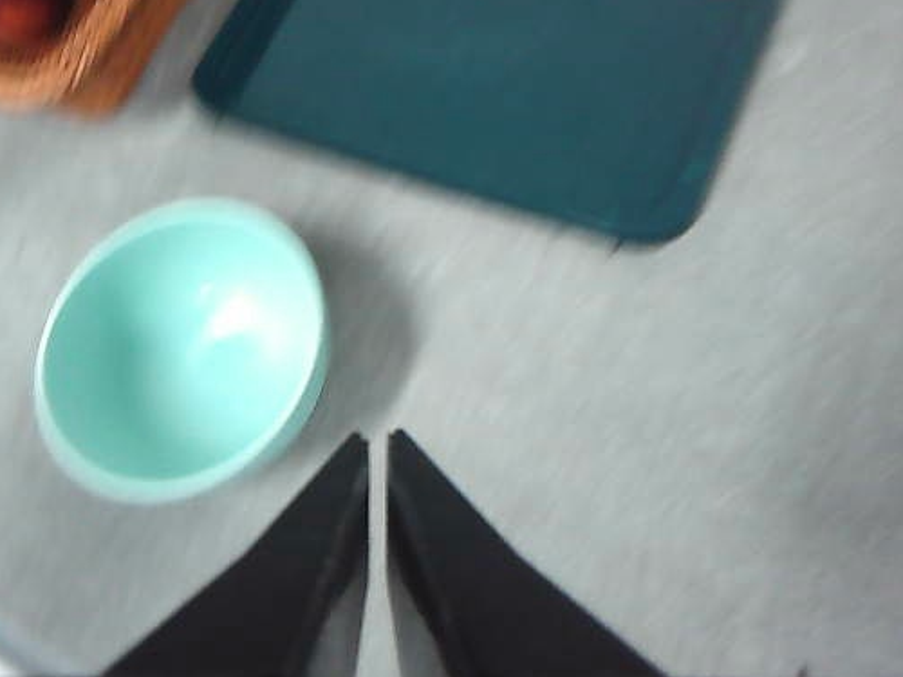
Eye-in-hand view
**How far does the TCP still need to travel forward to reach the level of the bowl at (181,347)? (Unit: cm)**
23.4

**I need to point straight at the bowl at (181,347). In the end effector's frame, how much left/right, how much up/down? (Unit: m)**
0.090 to the left, 0.101 down

